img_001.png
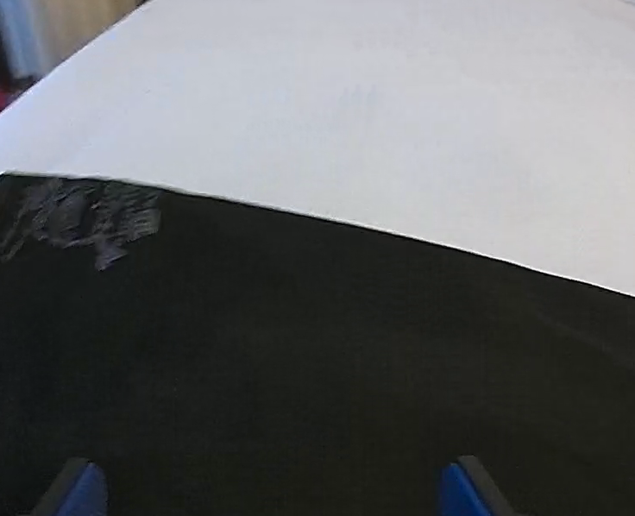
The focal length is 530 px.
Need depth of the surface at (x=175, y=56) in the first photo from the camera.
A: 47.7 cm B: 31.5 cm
A

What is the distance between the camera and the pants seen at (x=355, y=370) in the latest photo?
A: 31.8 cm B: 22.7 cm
B

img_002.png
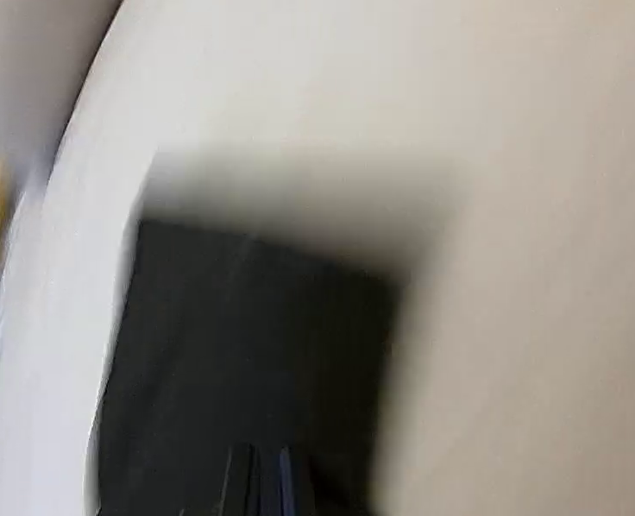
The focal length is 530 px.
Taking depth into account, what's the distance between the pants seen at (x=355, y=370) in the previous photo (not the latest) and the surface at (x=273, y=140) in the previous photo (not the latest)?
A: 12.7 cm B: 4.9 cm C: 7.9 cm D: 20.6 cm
D

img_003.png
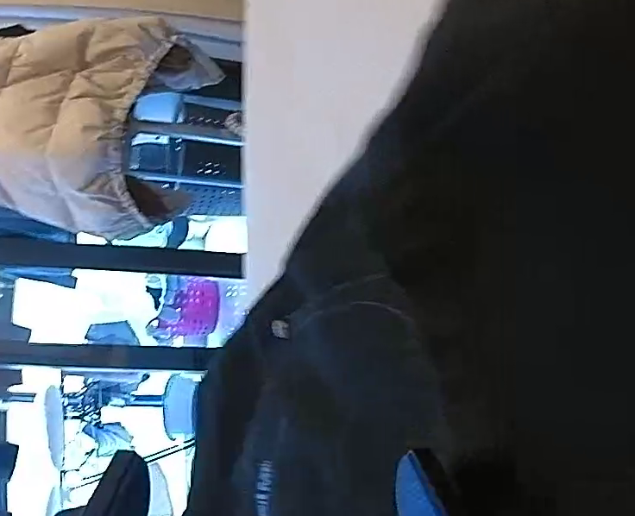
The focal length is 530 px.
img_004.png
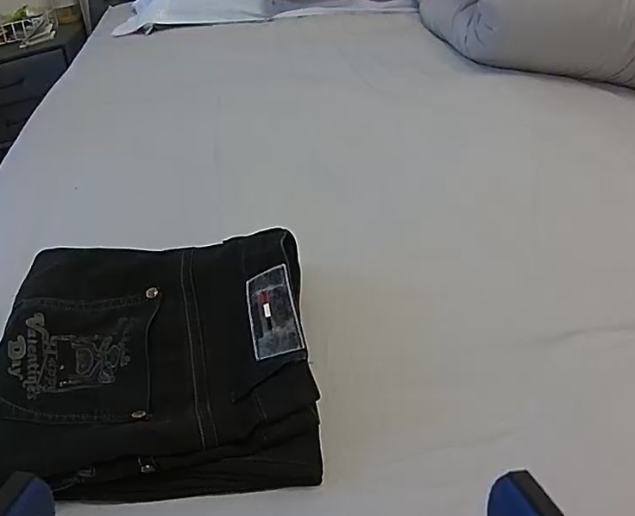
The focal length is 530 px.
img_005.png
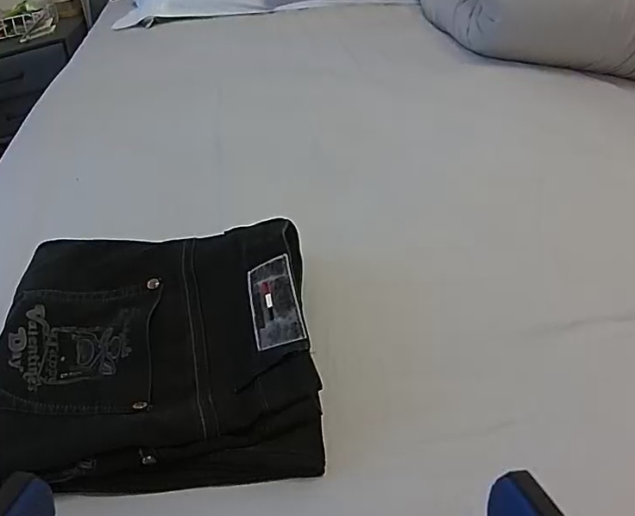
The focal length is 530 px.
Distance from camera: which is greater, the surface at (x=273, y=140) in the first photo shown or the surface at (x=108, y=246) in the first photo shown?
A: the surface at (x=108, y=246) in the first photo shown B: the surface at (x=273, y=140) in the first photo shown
B

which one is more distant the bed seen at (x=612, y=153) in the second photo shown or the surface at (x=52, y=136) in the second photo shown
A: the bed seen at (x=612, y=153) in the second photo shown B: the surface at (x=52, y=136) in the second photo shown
B

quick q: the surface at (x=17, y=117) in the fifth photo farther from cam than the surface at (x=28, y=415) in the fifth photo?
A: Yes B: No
A

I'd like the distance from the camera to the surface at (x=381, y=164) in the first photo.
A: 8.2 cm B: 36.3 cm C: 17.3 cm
B

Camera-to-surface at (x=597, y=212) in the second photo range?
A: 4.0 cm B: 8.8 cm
B

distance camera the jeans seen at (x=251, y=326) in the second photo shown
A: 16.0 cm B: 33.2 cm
A

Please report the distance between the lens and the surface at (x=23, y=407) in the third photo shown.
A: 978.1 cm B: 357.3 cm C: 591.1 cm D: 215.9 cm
D

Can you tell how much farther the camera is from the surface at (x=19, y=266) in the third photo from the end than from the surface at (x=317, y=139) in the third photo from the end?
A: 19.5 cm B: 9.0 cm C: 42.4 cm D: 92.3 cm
D

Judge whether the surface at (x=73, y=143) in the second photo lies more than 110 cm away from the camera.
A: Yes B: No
B

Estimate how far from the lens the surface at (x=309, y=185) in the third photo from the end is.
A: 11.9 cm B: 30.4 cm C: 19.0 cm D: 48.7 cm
B

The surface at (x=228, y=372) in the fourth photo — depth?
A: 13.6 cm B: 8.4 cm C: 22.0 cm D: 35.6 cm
D

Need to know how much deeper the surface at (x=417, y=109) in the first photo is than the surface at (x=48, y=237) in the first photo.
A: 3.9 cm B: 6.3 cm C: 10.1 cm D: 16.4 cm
D

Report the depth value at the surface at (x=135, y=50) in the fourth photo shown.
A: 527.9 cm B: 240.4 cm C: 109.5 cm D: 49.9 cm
C

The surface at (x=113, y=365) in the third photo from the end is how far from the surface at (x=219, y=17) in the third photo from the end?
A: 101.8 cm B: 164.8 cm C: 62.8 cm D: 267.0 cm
A

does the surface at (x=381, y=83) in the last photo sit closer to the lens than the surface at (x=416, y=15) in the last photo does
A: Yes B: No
A

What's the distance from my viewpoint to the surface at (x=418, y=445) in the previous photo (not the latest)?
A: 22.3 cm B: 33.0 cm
B

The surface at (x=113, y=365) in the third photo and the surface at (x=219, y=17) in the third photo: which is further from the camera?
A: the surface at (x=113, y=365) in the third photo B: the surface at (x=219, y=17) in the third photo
B

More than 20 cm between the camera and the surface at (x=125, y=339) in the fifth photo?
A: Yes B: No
A

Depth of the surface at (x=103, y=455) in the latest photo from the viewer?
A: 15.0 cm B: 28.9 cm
B

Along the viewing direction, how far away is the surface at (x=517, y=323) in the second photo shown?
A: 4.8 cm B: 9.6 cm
B

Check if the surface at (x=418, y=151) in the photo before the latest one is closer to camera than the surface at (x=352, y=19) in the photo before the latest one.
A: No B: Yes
B

